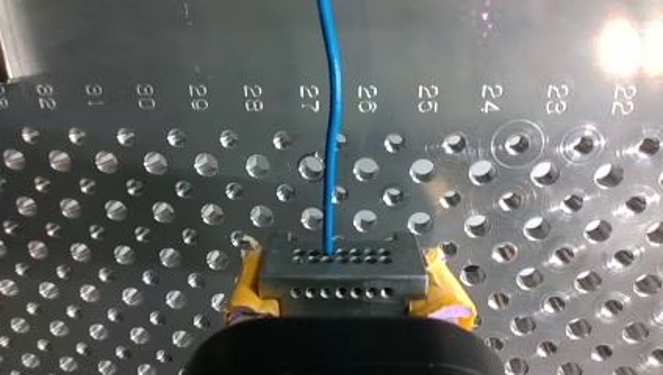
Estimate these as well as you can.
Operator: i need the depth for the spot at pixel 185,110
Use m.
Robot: 0.169
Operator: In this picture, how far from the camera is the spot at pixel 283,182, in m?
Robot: 0.174
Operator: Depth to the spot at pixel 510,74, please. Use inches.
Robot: 5.9
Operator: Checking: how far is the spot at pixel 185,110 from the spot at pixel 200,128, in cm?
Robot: 0.8
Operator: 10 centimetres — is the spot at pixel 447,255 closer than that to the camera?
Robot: No.
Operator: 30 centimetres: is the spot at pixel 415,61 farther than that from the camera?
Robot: No.
